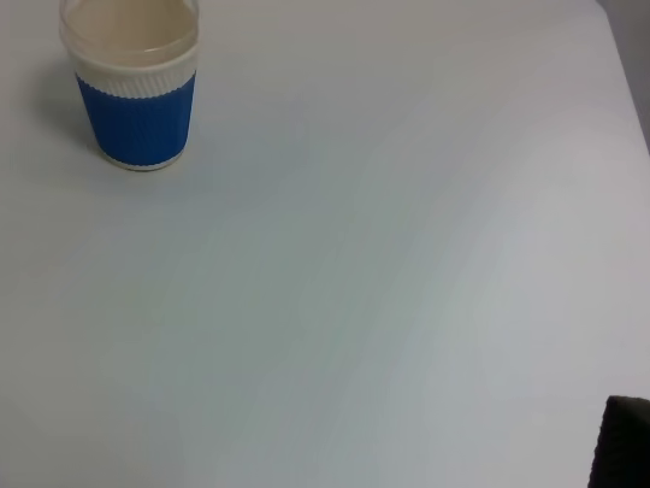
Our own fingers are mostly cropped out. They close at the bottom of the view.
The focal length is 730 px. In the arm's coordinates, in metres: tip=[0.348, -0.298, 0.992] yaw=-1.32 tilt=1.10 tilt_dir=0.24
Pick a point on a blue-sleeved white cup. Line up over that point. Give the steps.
Blue-sleeved white cup: at (136, 84)
Going straight down, the gripper lands: below the image
Error right in the image ~ -0.058 m
Error up in the image ~ 0.222 m
Image right, in the arm's axes = (cos(yaw), sin(yaw)) = (cos(-1.32), sin(-1.32)) = (0.248, -0.969)
Image up, in the arm's axes = (-sin(yaw), cos(yaw)) = (0.969, 0.248)
Move = error right * image right + error up * image up = -0.058 * (0.248, -0.969) + 0.222 * (0.969, 0.248) = (0.201, 0.111) m
New position = tip + move = (0.348, -0.298) + (0.201, 0.111) = (0.549, -0.187) m
Length of the move = sqrt(0.201**2 + 0.111**2) = 0.230 m
Lined up before the move (within 0.02 m)? 0.230 >= 0.02, so no
